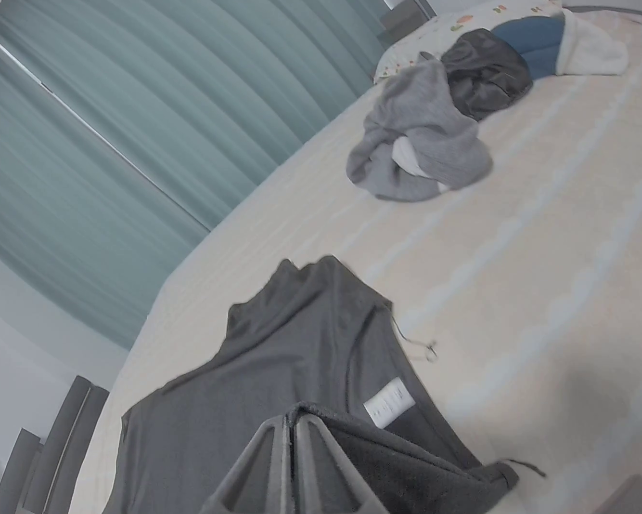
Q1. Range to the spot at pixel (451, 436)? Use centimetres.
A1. 11.6 cm

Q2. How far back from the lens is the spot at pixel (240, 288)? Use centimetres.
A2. 44.5 cm

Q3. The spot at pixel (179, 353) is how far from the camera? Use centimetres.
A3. 43.8 cm

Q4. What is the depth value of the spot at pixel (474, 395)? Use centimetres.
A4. 12.7 cm

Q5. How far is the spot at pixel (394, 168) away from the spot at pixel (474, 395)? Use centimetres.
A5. 27.5 cm

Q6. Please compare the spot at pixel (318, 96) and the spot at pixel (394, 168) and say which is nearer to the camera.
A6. the spot at pixel (394, 168)

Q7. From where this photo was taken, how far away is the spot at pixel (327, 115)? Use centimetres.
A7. 132.8 cm

